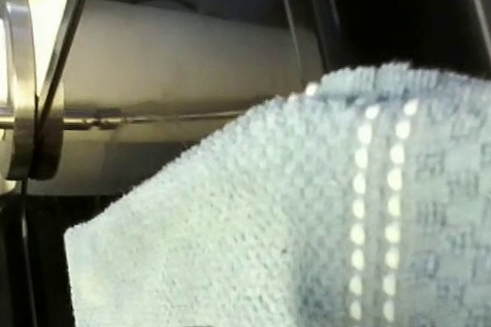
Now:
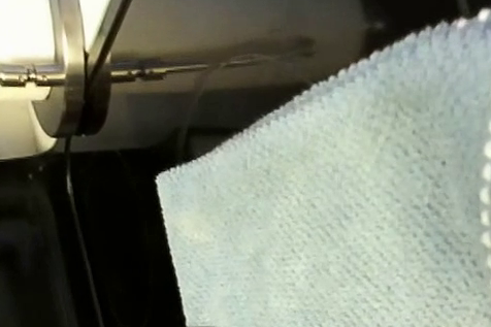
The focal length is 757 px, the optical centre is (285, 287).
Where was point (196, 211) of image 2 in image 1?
[92, 273]
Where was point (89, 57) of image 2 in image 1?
[38, 101]
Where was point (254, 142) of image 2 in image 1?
[126, 208]
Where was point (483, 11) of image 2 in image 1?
[310, 86]
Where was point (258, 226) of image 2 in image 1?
[135, 296]
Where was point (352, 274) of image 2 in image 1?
out of view
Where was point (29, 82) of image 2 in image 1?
out of view
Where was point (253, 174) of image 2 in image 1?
[130, 241]
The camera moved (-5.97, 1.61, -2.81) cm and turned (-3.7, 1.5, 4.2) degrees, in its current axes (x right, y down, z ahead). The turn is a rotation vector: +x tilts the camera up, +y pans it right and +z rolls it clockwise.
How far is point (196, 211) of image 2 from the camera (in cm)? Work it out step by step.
In image 1: (92, 273)
Lens distortion: small
With the camera's turn undone = (92, 273) rotated by (3.7, -1.5, -4.2) degrees = (68, 239)
Shift in x = 68 − 196 = -128 px
Pixels from centre = 68 − 285 = -217 px
Depth = (focal length × move right − pixels from centre × move ahead) ÷ shift = (757 × (-5.97) − (-217) × (-2.81)) ÷ (-128) = (-4519.29 − 609.77) ÷ (-128) = -5129.06 ÷ (-128) = 40.1 cm
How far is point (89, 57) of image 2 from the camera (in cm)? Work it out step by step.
In image 1: (38, 101)
Lens distortion: small
With the camera's turn undone = (38, 101) rotated by (3.7, -1.5, -4.2) degrees = (-4, 66)
Shift in x = -4 − 89 = -93 px
Pixels from centre = -4 − 285 = -289 px
Depth = (focal length × move right − pixels from centre × move ahead) ÷ shift = (757 × (-5.97) − (-289) × (-2.81)) ÷ (-93) = (-4519.29 − 812.09) ÷ (-93) = -5331.38 ÷ (-93) = 57.3 cm
